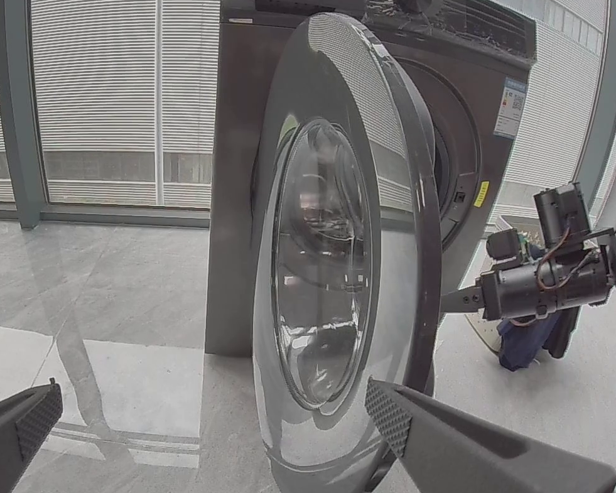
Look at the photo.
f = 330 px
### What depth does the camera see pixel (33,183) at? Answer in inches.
Somewhere near 39.3 in.

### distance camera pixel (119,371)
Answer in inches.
Depth: 25.6 in.

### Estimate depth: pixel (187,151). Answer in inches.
Its depth is about 47.0 in.

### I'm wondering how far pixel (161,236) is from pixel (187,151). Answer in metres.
~0.362 m

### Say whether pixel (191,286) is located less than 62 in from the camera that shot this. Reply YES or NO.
YES

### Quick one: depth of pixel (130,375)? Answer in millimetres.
Close to 652 mm.

